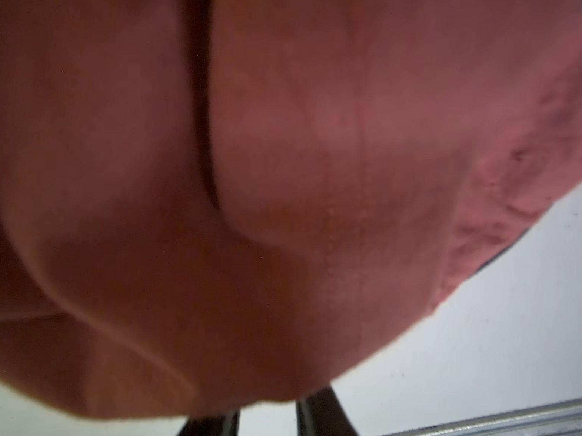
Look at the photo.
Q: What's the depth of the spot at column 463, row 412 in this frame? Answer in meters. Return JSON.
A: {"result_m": 0.188}
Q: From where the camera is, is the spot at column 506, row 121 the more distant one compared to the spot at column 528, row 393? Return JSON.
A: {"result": false}
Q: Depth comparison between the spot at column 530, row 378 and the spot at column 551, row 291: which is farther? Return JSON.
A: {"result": "spot at column 530, row 378"}
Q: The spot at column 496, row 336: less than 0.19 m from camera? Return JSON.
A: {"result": true}
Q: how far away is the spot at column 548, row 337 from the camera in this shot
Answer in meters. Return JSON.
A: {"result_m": 0.149}
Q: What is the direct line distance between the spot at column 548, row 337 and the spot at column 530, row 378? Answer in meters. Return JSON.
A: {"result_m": 0.040}
